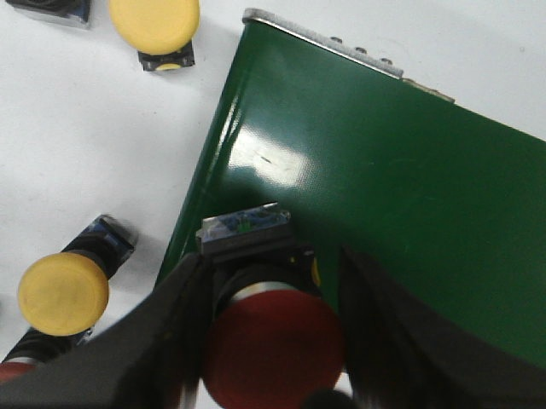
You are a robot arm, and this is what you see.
The Euclidean distance from the red button at x=273, y=349 to the yellow button at x=64, y=294 measures 4.8 inches.
The depth of the yellow button at x=64, y=294 is 7.3 inches.
The camera is separated from the red button at x=273, y=349 by 4.2 inches.
Comparing the spot at x=354, y=359 and the spot at x=384, y=264, the smaller distance from the camera belongs to the spot at x=354, y=359.
The distance separating the spot at x=133, y=140 and the spot at x=4, y=252 is roughly 4.0 inches.
